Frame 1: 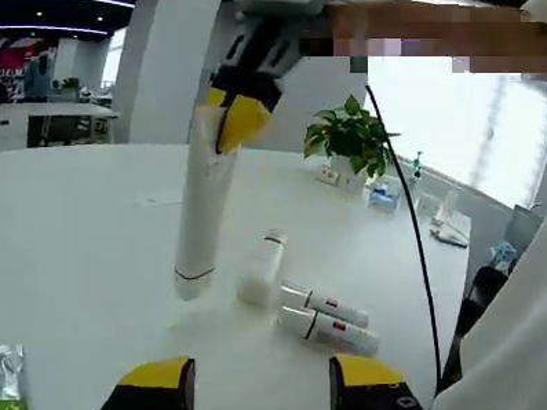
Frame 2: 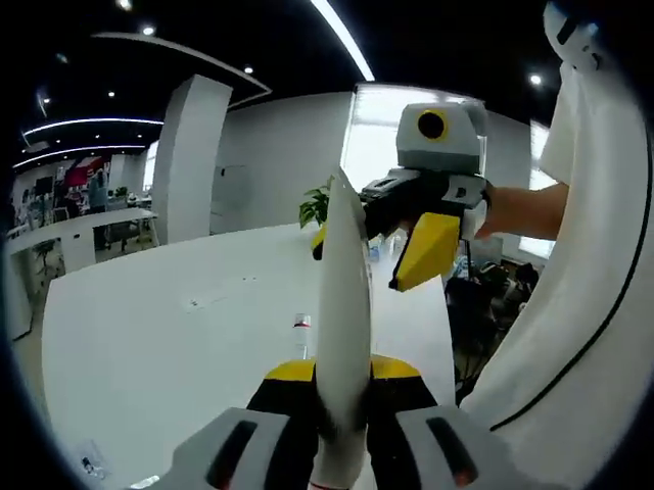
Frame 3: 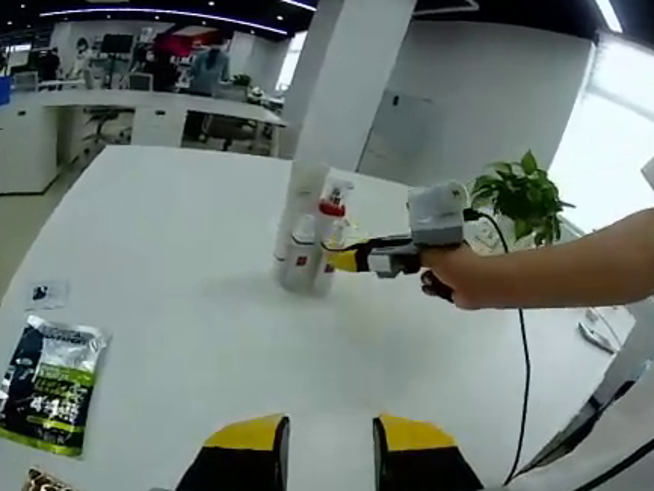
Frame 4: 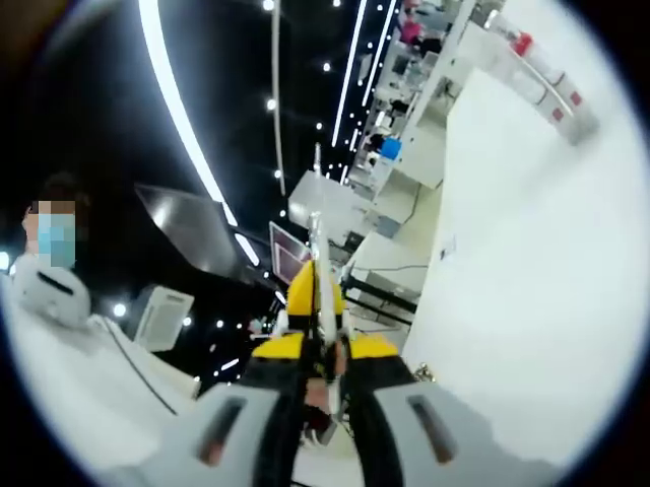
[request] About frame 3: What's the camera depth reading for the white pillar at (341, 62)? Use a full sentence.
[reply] Seen from the camera, the white pillar at (341, 62) lies at a depth of 2.47 m.
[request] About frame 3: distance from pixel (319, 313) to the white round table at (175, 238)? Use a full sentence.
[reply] Between pixel (319, 313) and the white round table at (175, 238), the distance is 0.27 m.
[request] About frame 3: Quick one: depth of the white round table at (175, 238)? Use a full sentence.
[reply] The white round table at (175, 238) appears at a camera distance of 0.50 m.
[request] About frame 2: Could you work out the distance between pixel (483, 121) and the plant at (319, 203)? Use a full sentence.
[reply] The estimated distance from the plant at (319, 203) to pixel (483, 121) is 1.02 m.
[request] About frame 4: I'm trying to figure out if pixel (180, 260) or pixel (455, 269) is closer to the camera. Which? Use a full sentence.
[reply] The nearer to the camera, of pixel (180, 260) and pixel (455, 269), is pixel (455, 269).
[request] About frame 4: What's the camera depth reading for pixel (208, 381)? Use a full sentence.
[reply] As far as I can tell, pixel (208, 381) is 4.15 m from the camera.
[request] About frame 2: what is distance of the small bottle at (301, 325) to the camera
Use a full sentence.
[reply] The small bottle at (301, 325) has a depth from the camera of 0.39 m.
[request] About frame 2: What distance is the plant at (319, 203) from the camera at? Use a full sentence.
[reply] The estimated depth of the plant at (319, 203) from the camera is 1.11 m.
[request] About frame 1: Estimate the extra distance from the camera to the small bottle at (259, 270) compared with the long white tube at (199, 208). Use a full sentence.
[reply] The additional distance from the camera to the small bottle at (259, 270), beyond the long white tube at (199, 208), is 0.13 m.
